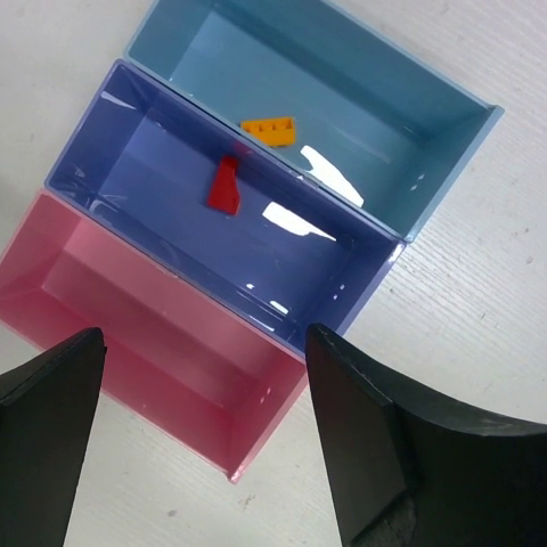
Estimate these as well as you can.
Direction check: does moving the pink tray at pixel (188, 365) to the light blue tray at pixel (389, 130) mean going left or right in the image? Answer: Right.
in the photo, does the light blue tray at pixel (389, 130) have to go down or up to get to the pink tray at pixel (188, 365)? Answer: Down.
